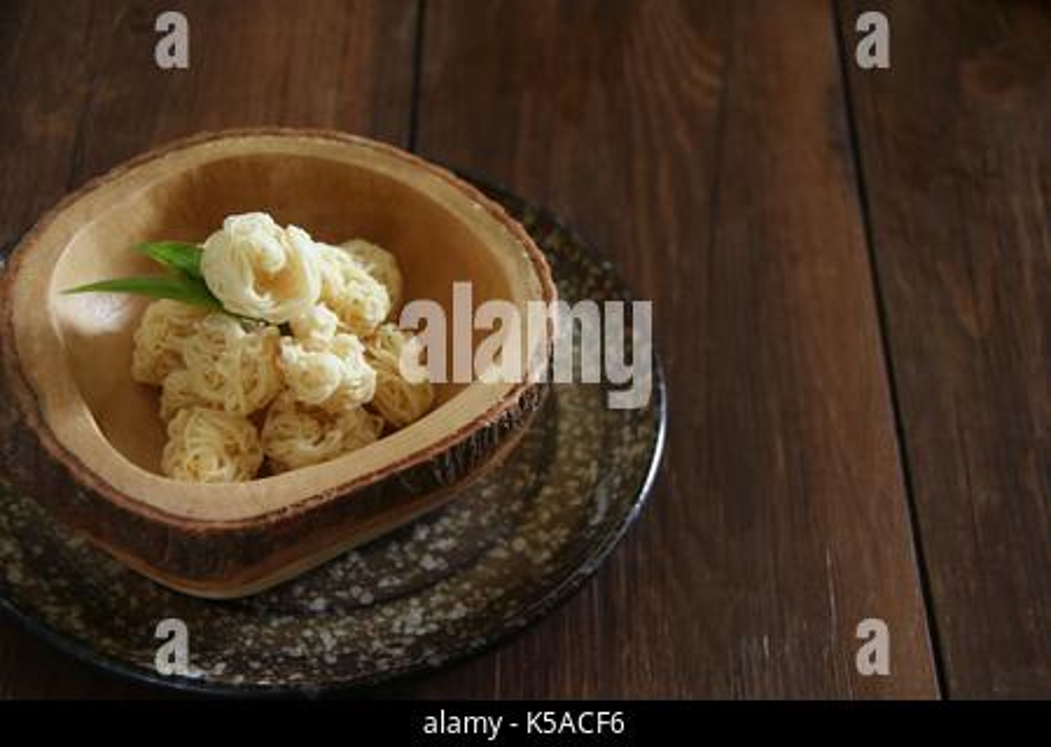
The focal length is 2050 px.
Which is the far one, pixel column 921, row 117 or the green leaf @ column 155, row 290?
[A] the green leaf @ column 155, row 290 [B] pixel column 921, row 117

[B] pixel column 921, row 117

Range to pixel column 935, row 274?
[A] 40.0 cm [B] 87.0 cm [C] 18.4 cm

[B] 87.0 cm

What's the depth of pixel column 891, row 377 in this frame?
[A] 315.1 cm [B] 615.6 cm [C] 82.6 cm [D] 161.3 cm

[C] 82.6 cm

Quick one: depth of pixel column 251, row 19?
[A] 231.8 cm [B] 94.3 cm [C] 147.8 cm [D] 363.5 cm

[B] 94.3 cm

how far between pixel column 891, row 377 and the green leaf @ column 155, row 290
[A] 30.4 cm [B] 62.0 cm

[A] 30.4 cm

